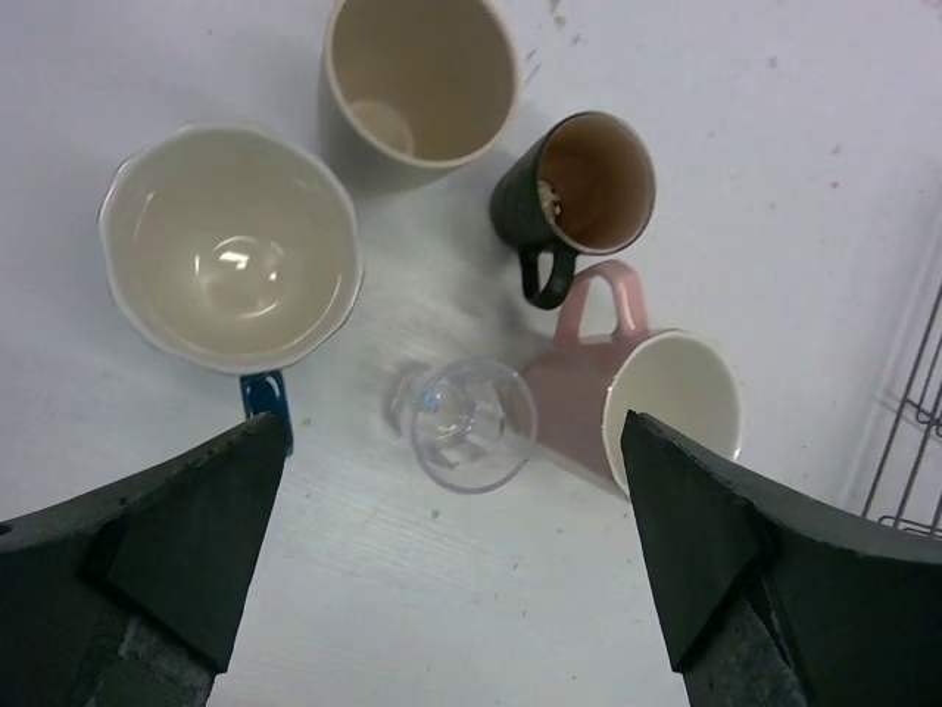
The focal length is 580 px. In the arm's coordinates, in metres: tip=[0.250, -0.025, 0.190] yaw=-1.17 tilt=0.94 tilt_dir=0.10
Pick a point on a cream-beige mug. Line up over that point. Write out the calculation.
Cream-beige mug: pixel (420, 74)
Spot straight below the gripper: (337, 413)
Offset right in the image ≈ 0.027 m
Offset up in the image ≈ 0.167 m
Image right, in the arm's axes = (cos(yaw), sin(yaw)) = (cos(-1.17), sin(-1.17)) = (0.390, -0.921)
Image up, in the arm's axes = (-sin(yaw), cos(yaw)) = (0.921, 0.390)
Move = offset right · image right + offset up · image up = 0.027 · (0.390, -0.921) + 0.167 · (0.921, 0.390) = (0.164, 0.040) m
New position = tip + move = (0.250, -0.025) + (0.164, 0.040) = (0.414, 0.015) m
Length of the move = √(0.164² + 0.040²) = 0.169 m
Lined up before the move (within 0.02 m)? 0.169 ≥ 0.02, so no
